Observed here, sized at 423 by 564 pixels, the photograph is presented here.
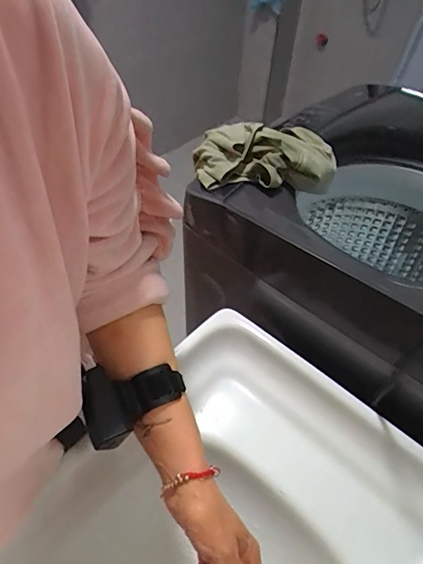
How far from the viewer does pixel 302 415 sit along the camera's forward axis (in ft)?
1.816

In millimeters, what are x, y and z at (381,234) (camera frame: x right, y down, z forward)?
(425, -119, 1046)

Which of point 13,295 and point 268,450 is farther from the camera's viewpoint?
point 268,450

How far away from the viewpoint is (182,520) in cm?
35.4

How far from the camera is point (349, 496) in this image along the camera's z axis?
1.646 feet

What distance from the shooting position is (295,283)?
0.639 meters

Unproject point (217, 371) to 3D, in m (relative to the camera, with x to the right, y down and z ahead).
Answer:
(0.008, 0.125, 0.588)

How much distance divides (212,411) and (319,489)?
16.0 cm

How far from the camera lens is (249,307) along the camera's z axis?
0.666 metres

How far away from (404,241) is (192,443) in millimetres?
843

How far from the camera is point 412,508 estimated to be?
18.97 inches

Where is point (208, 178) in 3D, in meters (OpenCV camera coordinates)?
(-0.005, -0.156, 0.633)

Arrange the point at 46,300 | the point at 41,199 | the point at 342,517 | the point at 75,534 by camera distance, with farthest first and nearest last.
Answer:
1. the point at 75,534
2. the point at 342,517
3. the point at 46,300
4. the point at 41,199

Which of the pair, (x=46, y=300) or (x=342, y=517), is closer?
(x=46, y=300)

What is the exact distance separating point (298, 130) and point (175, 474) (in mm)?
572

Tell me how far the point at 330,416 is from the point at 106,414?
306 mm

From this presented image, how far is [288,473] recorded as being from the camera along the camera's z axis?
51.8cm

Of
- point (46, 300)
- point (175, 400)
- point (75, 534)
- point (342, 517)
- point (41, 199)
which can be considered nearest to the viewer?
point (41, 199)

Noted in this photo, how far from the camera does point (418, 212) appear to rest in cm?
94.0

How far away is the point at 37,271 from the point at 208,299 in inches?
19.37

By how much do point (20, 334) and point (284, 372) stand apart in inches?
15.04

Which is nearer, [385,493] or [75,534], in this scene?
[385,493]

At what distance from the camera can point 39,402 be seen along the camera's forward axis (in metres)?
0.326
